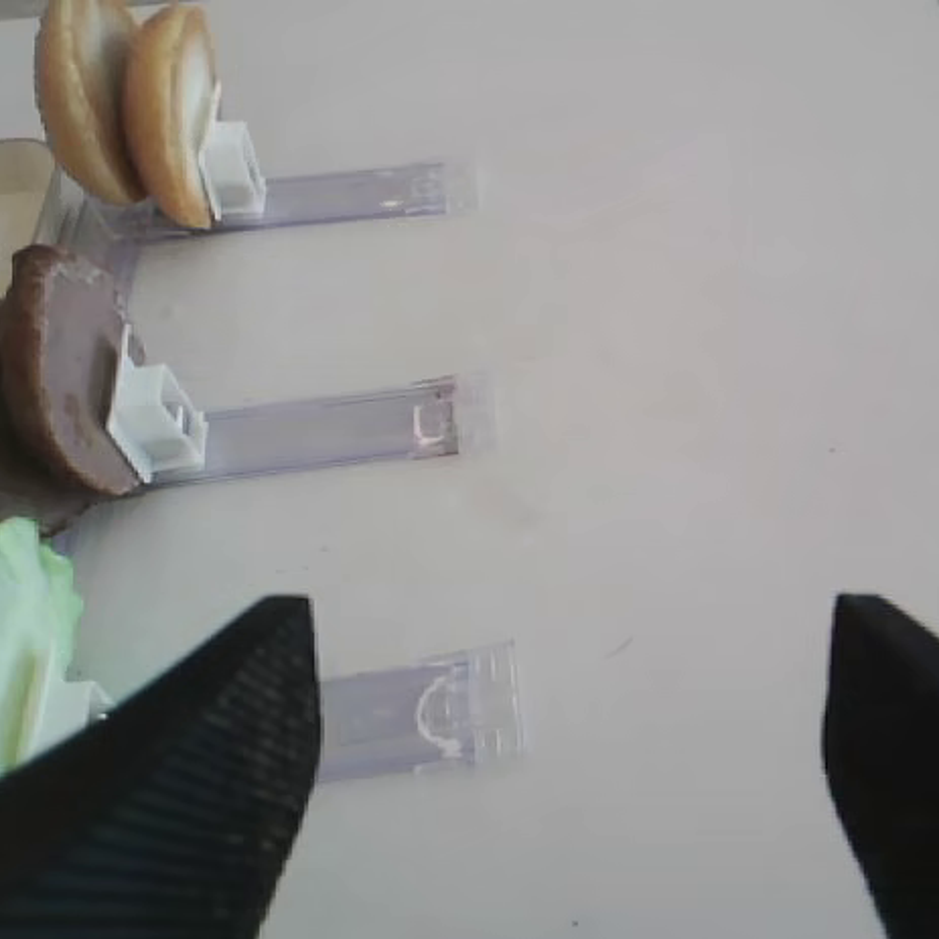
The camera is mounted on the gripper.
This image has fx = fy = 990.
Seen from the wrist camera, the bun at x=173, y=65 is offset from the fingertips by 16.5 cm to the left.
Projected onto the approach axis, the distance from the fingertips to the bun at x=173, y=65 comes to 34.5 cm.
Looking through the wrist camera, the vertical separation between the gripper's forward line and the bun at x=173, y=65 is 6.6 cm up.
